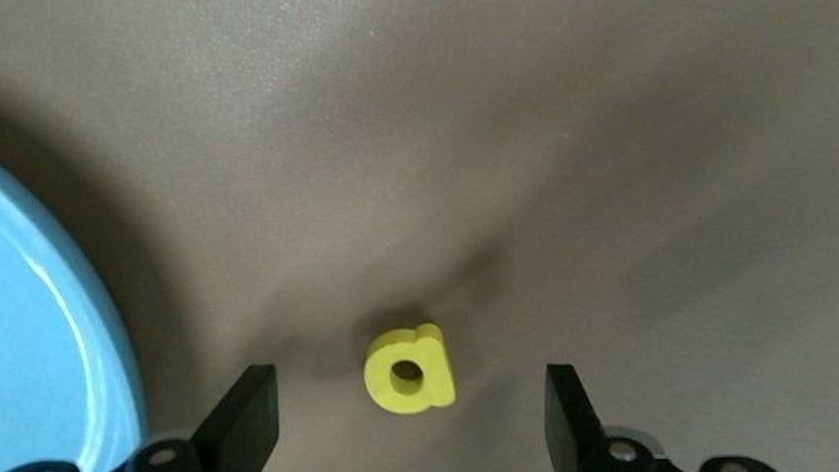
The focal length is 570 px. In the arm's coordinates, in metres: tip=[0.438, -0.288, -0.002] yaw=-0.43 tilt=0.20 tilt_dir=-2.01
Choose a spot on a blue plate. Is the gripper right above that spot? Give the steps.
Blue plate: pixel (57, 380)
Where the gripper would land: (411, 383)
Gap right in the image ≈ -0.102 m
Gap up in the image ≈ 0.005 m
Image right, in the arm's axes = (cos(yaw), sin(yaw)) = (cos(-0.43), sin(-0.43)) = (0.909, -0.417)
Image up, in the arm's axes = (-sin(yaw), cos(yaw)) = (0.417, 0.909)
Move = gap right × image right + gap up × image up = -0.102 × (0.909, -0.417) + 0.005 × (0.417, 0.909) = (-0.091, 0.047) m
Target = tip + move = (0.438, -0.288) + (-0.091, 0.047) = (0.347, -0.241) m
Distance to move = √((-0.091)² + 0.047²) = 0.102 m
Lined up (within 0.02 m)? 0.102 ≥ 0.02, so no
